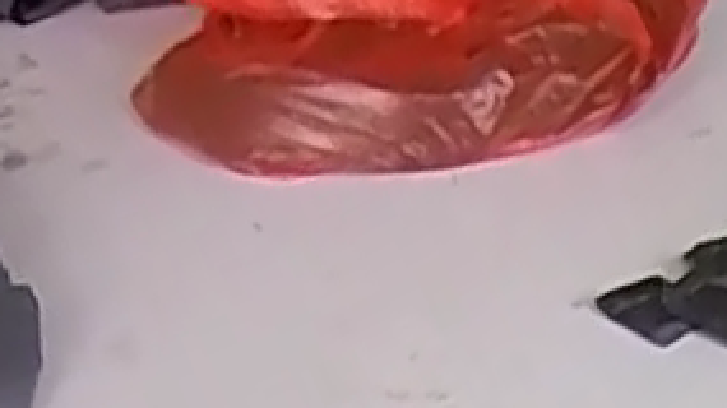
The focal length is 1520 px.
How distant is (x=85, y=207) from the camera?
889 mm

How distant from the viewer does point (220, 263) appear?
32.47 inches

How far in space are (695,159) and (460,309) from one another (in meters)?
0.22

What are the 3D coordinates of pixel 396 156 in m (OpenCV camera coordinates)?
(0.020, -0.029, 0.924)

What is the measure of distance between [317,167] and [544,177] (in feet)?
0.45

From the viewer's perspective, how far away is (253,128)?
0.93 m

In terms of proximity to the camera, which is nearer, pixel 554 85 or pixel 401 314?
pixel 401 314

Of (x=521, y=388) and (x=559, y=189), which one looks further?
(x=559, y=189)

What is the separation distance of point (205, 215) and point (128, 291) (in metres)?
0.09

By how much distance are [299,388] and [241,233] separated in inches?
6.48

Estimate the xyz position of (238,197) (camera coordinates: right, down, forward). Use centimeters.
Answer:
(-7.3, -0.4, 90.9)

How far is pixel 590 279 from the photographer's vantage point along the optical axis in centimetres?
77.8

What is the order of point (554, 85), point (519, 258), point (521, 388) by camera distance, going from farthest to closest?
point (554, 85) → point (519, 258) → point (521, 388)

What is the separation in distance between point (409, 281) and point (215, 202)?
15.1cm

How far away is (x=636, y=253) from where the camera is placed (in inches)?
31.29

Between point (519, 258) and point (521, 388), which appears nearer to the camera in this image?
point (521, 388)

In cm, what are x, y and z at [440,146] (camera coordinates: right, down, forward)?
(4.7, -3.5, 92.4)

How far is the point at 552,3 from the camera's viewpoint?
0.96 m

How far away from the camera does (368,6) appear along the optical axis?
3.266ft

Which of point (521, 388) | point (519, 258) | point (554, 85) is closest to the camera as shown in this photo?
point (521, 388)

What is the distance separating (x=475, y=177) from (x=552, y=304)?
6.53 inches

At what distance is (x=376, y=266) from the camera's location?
0.82 meters

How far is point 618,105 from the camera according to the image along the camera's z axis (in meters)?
0.94
